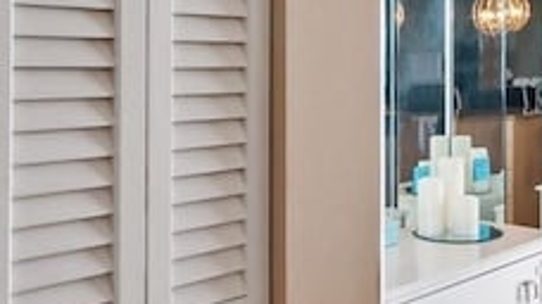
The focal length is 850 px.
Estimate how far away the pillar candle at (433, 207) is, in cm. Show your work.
Edges: (432, 175), (431, 238)
True size ≈ 17.5 cm
Size in pixels = √((432 - 431)² + (238 - 175)²) = 63 px
Distance from the camera = focal length · true size / size in pixels = 850 · 17.5 / 63 = 236.1 cm
